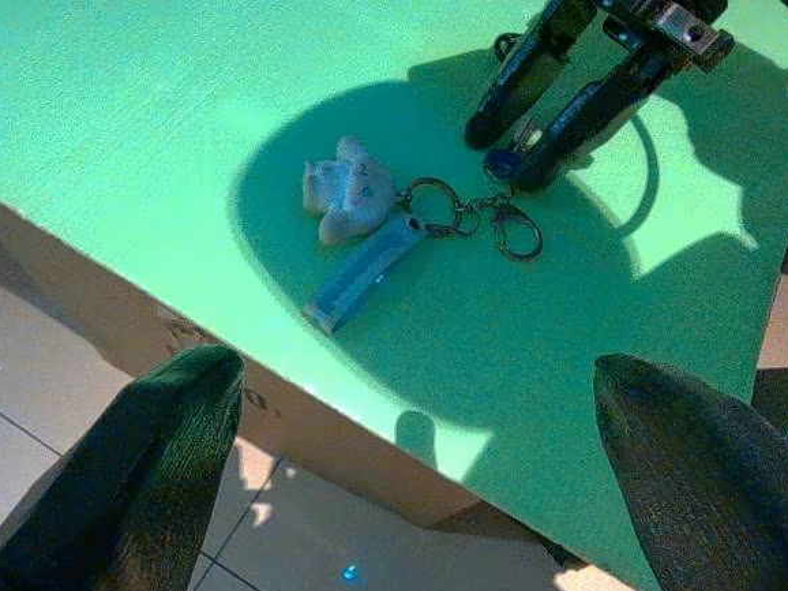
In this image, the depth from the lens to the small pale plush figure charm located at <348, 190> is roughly 21.4 cm.
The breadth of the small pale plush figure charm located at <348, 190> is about 3.6 cm.
